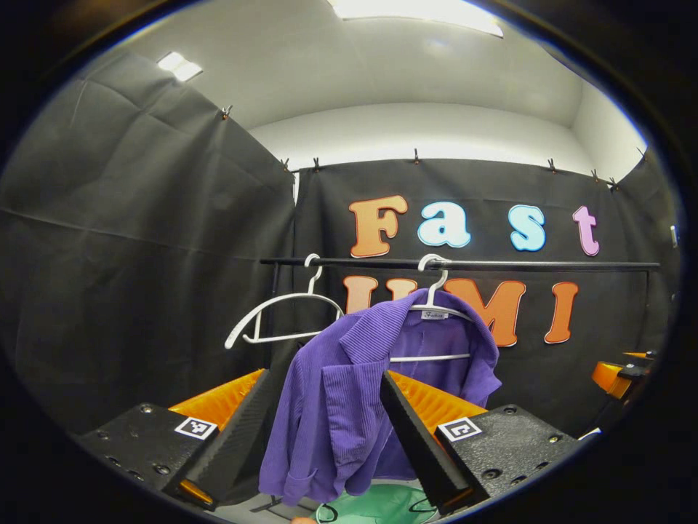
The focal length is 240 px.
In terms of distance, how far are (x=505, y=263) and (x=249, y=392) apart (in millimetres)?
366

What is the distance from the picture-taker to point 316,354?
27.5 cm

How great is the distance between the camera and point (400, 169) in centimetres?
106.0

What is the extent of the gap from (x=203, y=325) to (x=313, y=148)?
1654 millimetres

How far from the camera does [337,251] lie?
1050mm

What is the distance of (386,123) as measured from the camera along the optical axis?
1540 mm

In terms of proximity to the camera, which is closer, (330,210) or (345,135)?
(330,210)

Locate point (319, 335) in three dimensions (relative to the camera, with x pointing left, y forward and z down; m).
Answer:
(0.037, 0.285, 0.109)

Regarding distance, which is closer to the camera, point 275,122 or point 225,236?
point 225,236

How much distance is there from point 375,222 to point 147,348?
0.99 meters

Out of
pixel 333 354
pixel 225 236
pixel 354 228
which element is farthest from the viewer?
pixel 354 228

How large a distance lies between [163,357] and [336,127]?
6.698ft

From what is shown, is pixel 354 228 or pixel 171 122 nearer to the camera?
pixel 171 122

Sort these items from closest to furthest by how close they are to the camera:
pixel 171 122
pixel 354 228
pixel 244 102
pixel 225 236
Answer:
pixel 171 122, pixel 225 236, pixel 354 228, pixel 244 102

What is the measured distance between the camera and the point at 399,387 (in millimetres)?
119

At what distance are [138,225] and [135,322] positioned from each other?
259 millimetres

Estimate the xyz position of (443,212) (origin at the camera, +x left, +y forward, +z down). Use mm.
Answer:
(-416, 942, -246)

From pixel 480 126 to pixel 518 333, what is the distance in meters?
1.73

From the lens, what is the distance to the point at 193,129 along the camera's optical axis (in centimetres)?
49.6

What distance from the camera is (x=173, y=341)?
447mm

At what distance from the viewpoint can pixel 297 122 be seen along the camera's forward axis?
1.84m

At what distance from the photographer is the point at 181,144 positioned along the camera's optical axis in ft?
1.52

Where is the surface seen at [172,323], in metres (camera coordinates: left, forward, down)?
(0.455, 0.457, 0.183)
